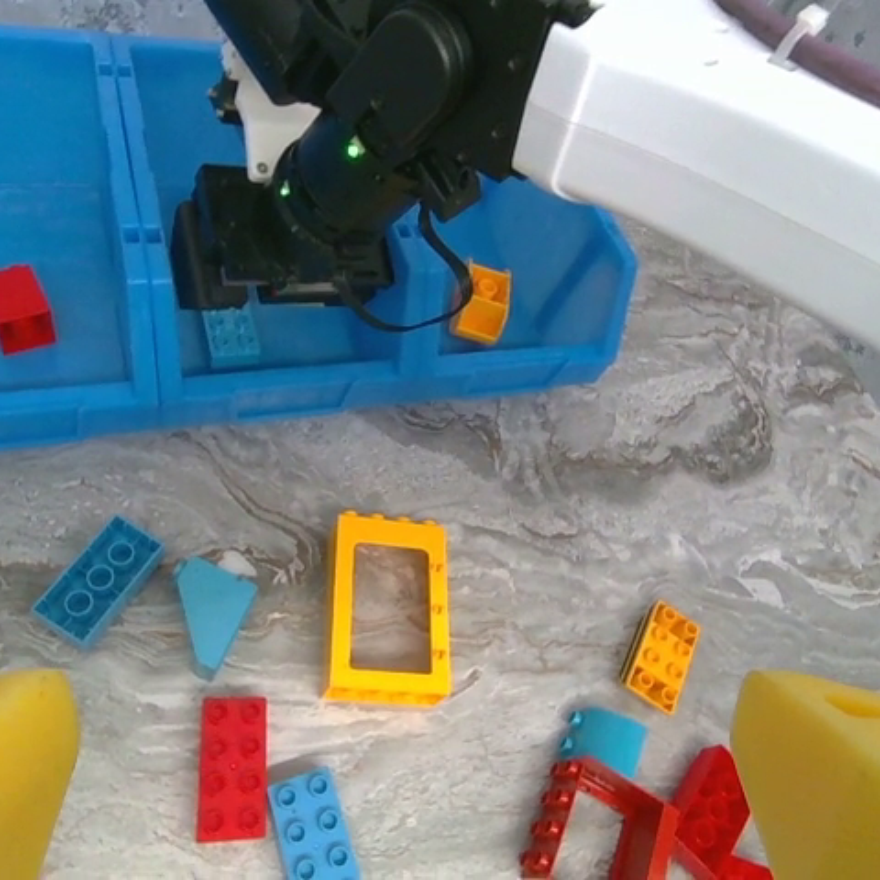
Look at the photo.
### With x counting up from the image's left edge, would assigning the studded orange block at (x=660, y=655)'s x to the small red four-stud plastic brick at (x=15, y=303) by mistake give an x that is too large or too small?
too large

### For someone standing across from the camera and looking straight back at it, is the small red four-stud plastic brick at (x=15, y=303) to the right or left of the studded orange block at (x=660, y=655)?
right

